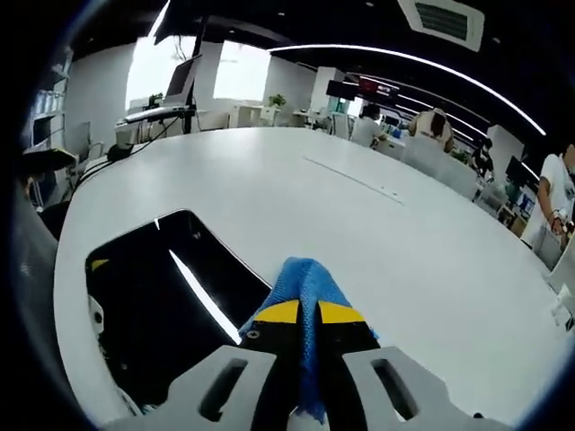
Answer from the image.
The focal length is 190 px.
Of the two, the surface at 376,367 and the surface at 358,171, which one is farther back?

The surface at 358,171

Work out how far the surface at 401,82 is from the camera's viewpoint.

~404.8 cm

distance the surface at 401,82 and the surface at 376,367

~657.8 cm

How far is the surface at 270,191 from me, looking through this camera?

~29.8 cm

